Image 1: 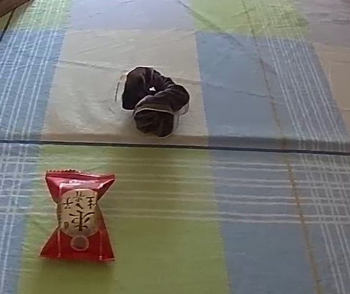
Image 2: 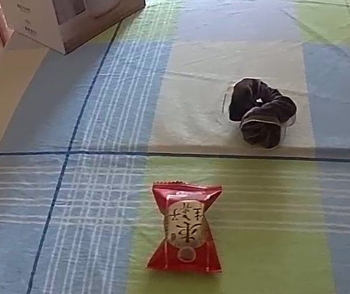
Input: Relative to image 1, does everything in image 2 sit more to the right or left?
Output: right
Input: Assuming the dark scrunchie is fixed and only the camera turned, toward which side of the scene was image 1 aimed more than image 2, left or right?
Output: right
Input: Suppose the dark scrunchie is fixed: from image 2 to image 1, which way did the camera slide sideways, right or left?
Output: right
